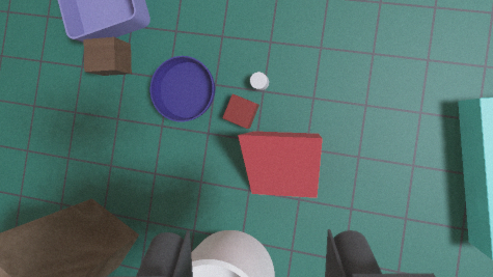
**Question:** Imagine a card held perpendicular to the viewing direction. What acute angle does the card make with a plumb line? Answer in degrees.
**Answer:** 80

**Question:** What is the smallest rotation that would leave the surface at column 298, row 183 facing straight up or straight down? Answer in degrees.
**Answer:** 52

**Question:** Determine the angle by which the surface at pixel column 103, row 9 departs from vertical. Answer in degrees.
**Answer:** 90

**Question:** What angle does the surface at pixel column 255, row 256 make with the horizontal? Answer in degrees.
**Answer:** 89

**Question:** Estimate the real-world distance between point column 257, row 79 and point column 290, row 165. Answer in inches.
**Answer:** 4

